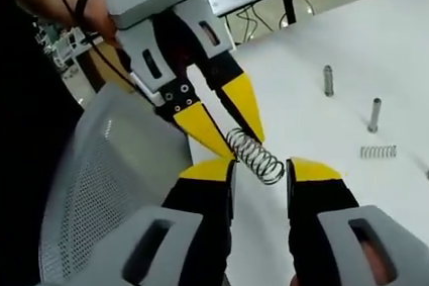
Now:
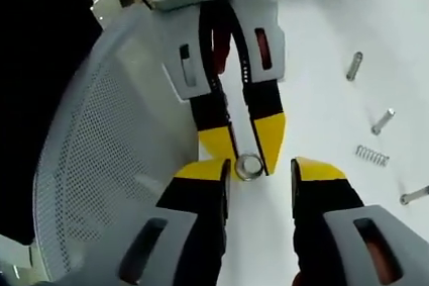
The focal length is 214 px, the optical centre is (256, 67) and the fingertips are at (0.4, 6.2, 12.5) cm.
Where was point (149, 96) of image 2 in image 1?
[141, 166]
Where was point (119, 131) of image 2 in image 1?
[117, 201]
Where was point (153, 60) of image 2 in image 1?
[137, 132]
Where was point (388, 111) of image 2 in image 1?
[374, 100]
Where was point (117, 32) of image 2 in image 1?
[98, 110]
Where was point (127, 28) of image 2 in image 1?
[106, 105]
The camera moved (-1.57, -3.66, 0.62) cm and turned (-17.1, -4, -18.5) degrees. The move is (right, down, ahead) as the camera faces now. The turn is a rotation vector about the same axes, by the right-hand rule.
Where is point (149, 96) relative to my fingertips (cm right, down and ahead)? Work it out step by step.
In image 1: (141, 166)
Lens distortion: too large to triangulate
Estimated depth ≈ 27.7 cm
Right of the camera ≈ -15.2 cm
Down from the camera ≈ 4.2 cm
From the fingertips = (right, down, depth) - fingertips = (-15.2, 4.2, 27.7) - (0.4, 6.2, 12.5) = (-15.6, -2.0, 15.2) cm
Is that point where the fingertips would close? no
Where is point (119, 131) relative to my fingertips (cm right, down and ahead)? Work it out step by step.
In image 1: (117, 201)
Lens distortion: too large to triangulate
Estimated depth ≈ 21.7 cm
Right of the camera ≈ -17.0 cm
Down from the camera ≈ 8.0 cm
From the fingertips = (right, down, depth) - fingertips = (-17.0, 8.0, 21.7) - (0.4, 6.2, 12.5) = (-17.4, 1.8, 9.2) cm
Is that point where the fingertips would close? no
